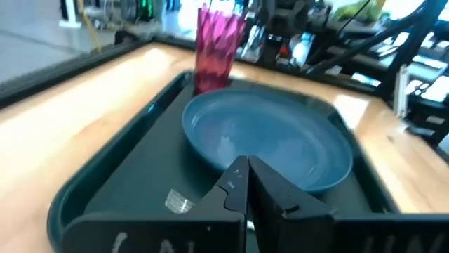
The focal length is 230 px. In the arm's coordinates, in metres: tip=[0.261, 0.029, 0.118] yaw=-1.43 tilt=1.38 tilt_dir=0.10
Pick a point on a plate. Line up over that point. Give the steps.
Plate: pixel (240, 122)
Going straight down, the gripper lands: below the picture
Gap right in the picture ≈ 0.039 m
Gap up in the picture ≈ 0.271 m
Picture right, in the arm's axes = (cos(yaw), sin(yaw)) = (cos(-1.43), sin(-1.43)) = (0.140, -0.990)
Picture up, in the arm's axes = (-sin(yaw), cos(yaw)) = (0.990, 0.140)
Move = gap right × picture right + gap up × picture up = 0.039 × (0.140, -0.990) + 0.271 × (0.990, 0.140) = (0.274, -0.001) m
Goal = tip + move = (0.261, 0.029) + (0.274, -0.001) = (0.535, 0.028) m
Distance to move = √(0.274² + (-0.001)²) = 0.274 m
Lined up to begin with (within 0.02 m)? 0.274 ≥ 0.02, so no
